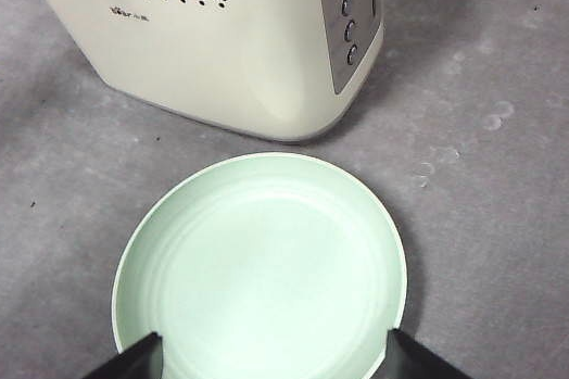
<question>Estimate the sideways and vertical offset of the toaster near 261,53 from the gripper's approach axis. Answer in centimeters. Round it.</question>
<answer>left: 1 centimeter, up: 6 centimeters</answer>
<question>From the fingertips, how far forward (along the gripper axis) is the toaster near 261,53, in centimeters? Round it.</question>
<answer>around 22 centimeters</answer>
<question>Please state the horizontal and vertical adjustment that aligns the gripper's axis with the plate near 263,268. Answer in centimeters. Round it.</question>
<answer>left: 1 centimeter / down: 8 centimeters</answer>
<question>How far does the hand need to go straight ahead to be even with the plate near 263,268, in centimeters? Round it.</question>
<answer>around 22 centimeters</answer>
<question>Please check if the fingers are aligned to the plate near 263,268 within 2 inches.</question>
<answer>no</answer>
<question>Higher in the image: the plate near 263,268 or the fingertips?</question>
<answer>the plate near 263,268</answer>
